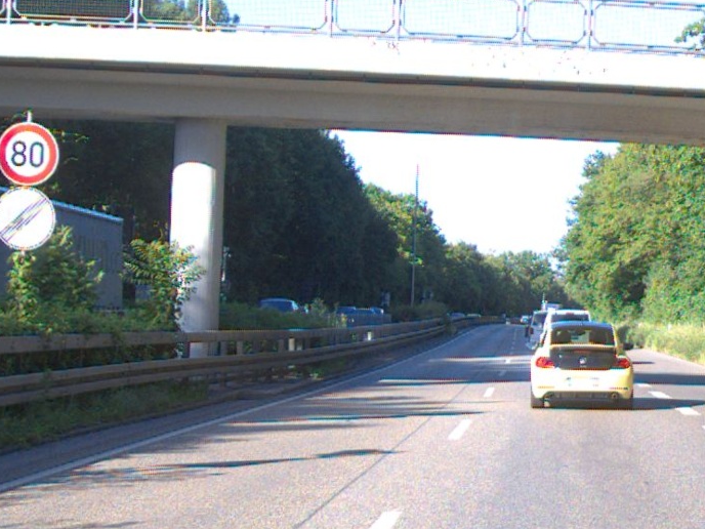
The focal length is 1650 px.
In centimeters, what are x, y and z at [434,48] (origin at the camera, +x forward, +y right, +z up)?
(3091, 154, 381)

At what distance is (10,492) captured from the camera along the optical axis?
14852 mm

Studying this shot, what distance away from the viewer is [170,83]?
32935mm

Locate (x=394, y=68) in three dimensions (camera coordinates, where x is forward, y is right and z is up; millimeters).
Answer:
(31000, 789, 3466)

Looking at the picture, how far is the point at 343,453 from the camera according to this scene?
750 inches

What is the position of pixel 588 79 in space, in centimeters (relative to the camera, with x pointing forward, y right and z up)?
(3057, 437, 328)

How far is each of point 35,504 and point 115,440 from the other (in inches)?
268

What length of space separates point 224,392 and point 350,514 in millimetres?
18783

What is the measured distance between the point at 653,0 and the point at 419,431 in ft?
37.6

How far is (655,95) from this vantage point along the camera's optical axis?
1218 inches

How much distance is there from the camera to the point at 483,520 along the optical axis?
13.0m

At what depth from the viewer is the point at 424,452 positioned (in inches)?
754

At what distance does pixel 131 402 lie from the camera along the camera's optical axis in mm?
24082

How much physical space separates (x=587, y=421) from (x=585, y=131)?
9.05m

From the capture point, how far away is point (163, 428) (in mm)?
23006

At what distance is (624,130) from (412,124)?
4.18 m

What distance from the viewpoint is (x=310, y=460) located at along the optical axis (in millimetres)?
18117
